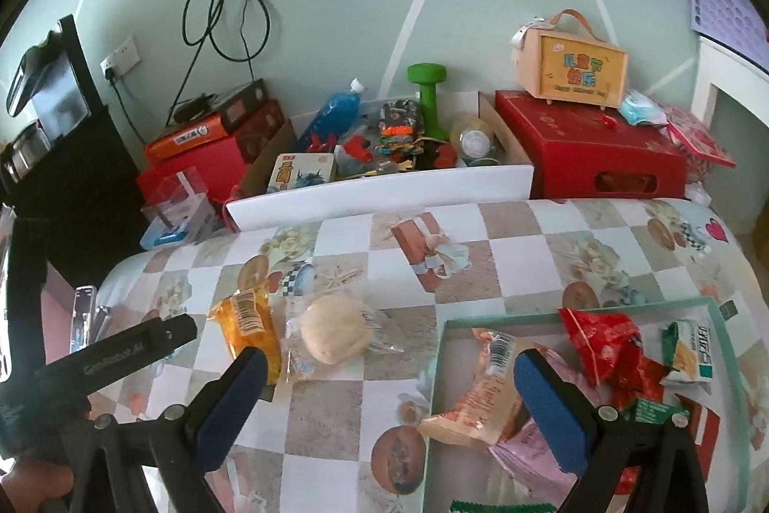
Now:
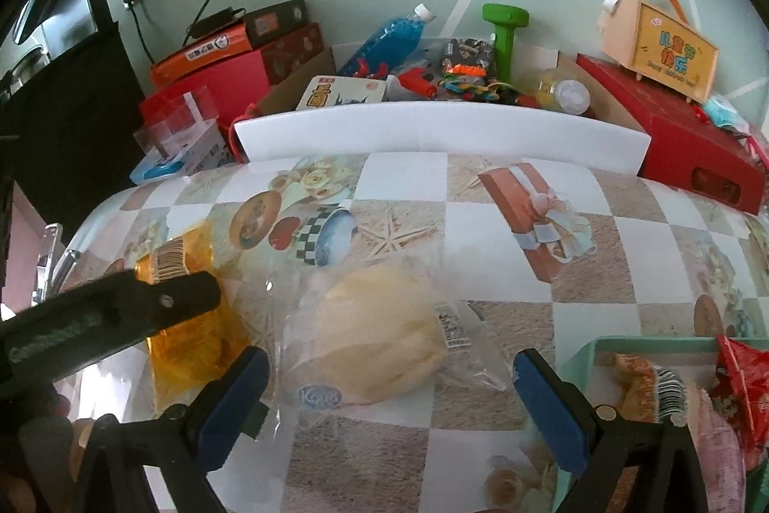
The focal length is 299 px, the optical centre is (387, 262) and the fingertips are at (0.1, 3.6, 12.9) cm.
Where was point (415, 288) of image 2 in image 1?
[350, 305]
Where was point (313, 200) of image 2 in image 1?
[289, 259]
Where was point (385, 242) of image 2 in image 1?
[333, 281]
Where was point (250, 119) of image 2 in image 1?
[237, 200]
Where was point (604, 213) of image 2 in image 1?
[482, 238]
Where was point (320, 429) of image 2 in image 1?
[305, 388]
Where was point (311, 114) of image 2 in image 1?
[279, 197]
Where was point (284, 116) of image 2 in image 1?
[260, 199]
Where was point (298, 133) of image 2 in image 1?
[272, 210]
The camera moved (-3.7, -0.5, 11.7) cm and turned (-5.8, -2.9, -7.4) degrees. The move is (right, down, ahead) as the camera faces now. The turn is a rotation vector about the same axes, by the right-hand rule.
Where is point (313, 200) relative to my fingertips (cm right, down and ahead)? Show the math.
In image 1: (289, 259)
Lens distortion: too large to triangulate
Depth by eye ~ 20.1 cm
Right of the camera ~ -5.2 cm
Down from the camera ~ -4.3 cm
Offset = (right, down, depth) - fingertips = (-5.2, -4.3, 20.1) - (0.1, 3.6, 12.9) = (-5.3, -7.9, 7.2) cm
Is that point where the fingertips would close? no
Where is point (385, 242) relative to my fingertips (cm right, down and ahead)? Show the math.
In image 1: (333, 281)
Lens distortion: small
With the camera's turn undone = (333, 281) rotated by (5.8, 2.9, 7.4) degrees = (348, 245)
Disparity in x = 348 - 385 = -37 px
Pixels from centre = 348 - 387 = -39 px
Depth = (focal length * move right - pixels from centre * move ahead) / disparity = (299 * (-3.7) - (-39) * 11.7) / (-37) = (-1106.3 - (-456.3)) / (-37) = -650 / (-37) = 17.6 cm
Right of the camera = (x - centre x) * depth / focal length = (385 - 387) * 17.6 / 299 = -0.1 cm
Down from the camera = (y - centre y) * depth / focal length = (242 - 262) * 17.6 / 299 = -1.2 cm
Offset = (right, down, depth) - fingertips = (-0.1, -1.2, 17.6) - (0.1, 3.6, 12.9) = (-0.2, -4.8, 4.7) cm
Is that point where the fingertips would close? no
